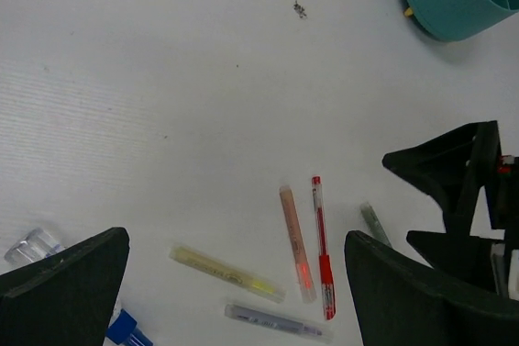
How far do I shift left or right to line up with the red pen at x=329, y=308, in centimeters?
Should be 9.1 centimeters right.
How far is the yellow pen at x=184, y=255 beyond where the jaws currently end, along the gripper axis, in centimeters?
7.7 centimeters in the pointing direction.
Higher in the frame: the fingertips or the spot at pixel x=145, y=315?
The fingertips are higher in the frame.
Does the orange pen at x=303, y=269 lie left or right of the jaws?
Looks like right.
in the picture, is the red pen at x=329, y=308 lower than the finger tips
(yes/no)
Yes.
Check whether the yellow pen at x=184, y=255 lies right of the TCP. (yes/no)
no
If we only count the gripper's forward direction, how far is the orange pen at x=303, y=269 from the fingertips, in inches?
3.6 inches from the fingertips.
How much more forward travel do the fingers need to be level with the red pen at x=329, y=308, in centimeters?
Around 6.3 centimeters to go.
